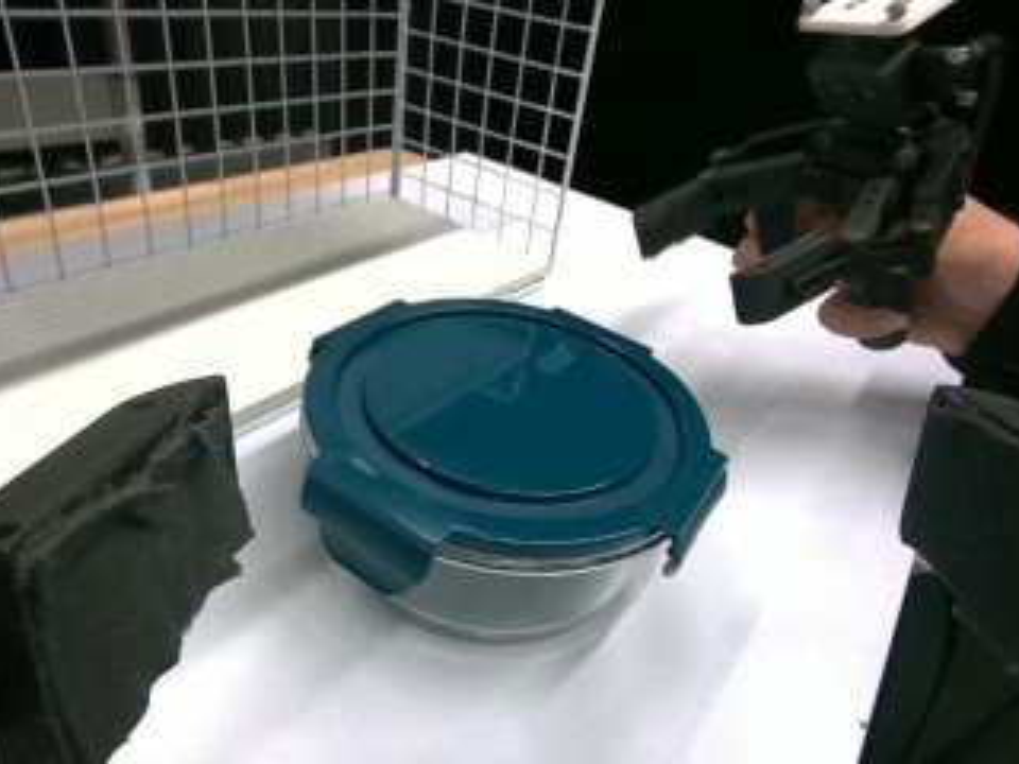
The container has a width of 14 cm.
